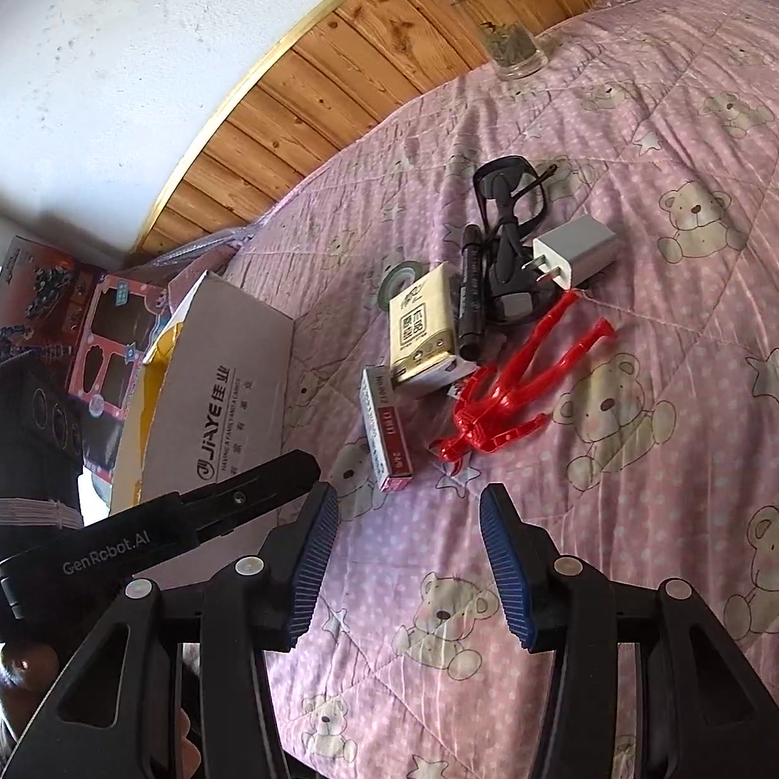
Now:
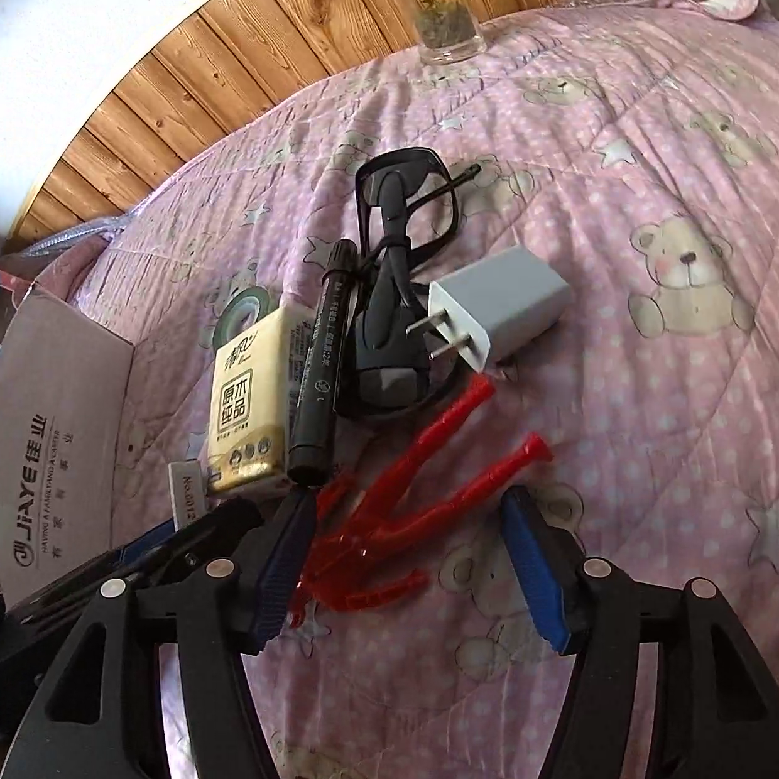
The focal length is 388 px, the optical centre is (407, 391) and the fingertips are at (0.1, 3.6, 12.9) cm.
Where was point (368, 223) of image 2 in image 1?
[486, 211]
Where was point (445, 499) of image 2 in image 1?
[553, 365]
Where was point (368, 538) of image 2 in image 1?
[507, 394]
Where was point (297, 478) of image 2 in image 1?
[465, 354]
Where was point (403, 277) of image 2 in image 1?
[516, 242]
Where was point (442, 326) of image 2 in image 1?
[542, 265]
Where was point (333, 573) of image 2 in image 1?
[484, 422]
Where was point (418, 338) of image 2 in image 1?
[529, 274]
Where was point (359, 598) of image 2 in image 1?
[502, 436]
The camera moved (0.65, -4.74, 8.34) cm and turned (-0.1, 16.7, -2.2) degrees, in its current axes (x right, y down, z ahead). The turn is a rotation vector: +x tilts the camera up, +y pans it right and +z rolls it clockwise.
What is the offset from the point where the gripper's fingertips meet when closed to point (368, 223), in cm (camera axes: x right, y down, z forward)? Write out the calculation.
In image 1: (486, 211)
Lens distortion: too large to triangulate
Depth by eye ≈ 19.2 cm
Right of the camera ≈ -2.1 cm
Down from the camera ≈ -8.9 cm
From the fingertips = (right, down, depth) - fingertips = (-2.1, -8.9, 19.2) - (0.1, 3.6, 12.9) = (-2.2, -12.5, 6.3) cm
Is that point where the fingertips would close? no
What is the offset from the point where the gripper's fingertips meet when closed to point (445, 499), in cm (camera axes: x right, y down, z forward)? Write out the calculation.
In image 1: (553, 365)
Lens distortion: small
With the camera's turn undone = (553, 365) rotated by (0.1, -16.7, 2.2) degrees = (434, 369)
Parallax in y = 369 - 499 = -130 px
Pixels from centre = 369 - 391 = -22 px
Depth = (focal length * move down - pixels from centre * move ahead) / parallax = (388 * (-4.74) - (-22) * 8.34) / (-130) = (-1839.12 - (-183.48)) / (-130) = -1655.64 / (-130) = 12.7 cm
Right of the camera = (x - centre x) * depth / focal length = (445 - 407) * 12.7 / 388 = 1.2 cm
Down from the camera = (y - centre y) * depth / focal length = (499 - 391) * 12.7 / 388 = 3.5 cm
From the fingertips = (right, down, depth) - fingertips = (1.2, 3.5, 12.7) - (0.1, 3.6, 12.9) = (1.1, -0.1, -0.2) cm
Is that point where the fingertips would close? yes
